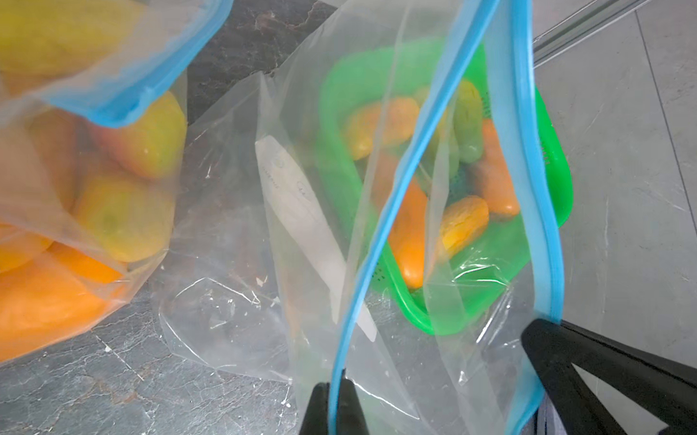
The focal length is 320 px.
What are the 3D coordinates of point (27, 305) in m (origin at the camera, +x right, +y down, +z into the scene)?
(-0.170, 0.043, 0.162)

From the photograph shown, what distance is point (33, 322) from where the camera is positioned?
0.166 meters

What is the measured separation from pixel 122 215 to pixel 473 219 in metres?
0.370

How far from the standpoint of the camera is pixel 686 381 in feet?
0.368

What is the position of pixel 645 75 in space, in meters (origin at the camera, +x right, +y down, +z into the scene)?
(0.473, -0.211, 0.541)

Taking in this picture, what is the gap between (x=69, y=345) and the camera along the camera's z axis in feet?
0.758

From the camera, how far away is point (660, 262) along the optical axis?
52.7 centimetres

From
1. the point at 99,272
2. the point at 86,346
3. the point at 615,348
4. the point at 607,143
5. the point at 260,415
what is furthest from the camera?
the point at 607,143

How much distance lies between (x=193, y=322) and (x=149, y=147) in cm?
15.6

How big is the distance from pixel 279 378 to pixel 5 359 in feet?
0.651

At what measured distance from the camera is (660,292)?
0.527 metres

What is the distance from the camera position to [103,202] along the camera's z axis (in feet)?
0.573

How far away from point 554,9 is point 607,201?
0.320 m

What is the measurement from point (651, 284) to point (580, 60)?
1.257ft

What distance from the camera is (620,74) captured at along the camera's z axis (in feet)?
1.865

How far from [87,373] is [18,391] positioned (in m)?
0.039

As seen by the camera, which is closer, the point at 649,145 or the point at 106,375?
the point at 106,375

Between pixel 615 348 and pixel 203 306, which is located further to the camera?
pixel 203 306

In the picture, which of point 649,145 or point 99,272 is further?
point 649,145

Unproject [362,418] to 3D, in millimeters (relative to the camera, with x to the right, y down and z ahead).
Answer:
(3, 46, 78)

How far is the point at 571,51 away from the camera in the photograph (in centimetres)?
62.8

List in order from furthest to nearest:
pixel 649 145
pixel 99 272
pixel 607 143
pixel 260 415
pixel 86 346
pixel 607 143 > pixel 649 145 > pixel 260 415 > pixel 86 346 > pixel 99 272

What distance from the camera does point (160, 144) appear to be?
19.1 centimetres
